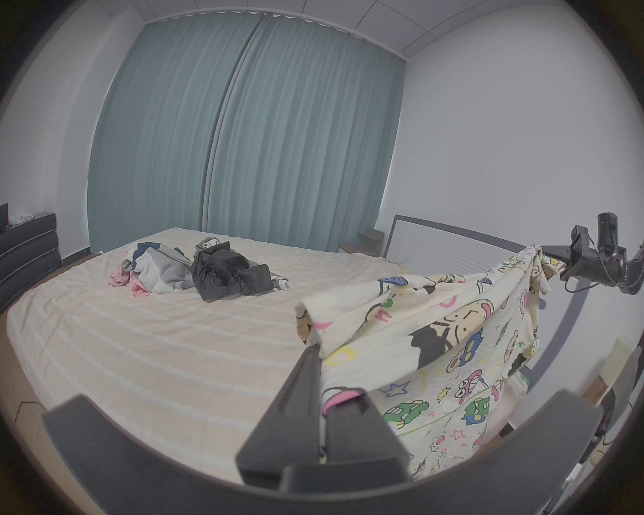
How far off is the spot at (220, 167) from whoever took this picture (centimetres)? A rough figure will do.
129 cm

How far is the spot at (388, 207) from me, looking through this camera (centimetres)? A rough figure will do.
167 cm

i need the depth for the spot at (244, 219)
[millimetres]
1513 mm

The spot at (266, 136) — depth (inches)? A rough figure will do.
51 in

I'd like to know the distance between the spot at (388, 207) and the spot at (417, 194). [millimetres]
417 mm

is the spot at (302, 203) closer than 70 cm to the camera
no

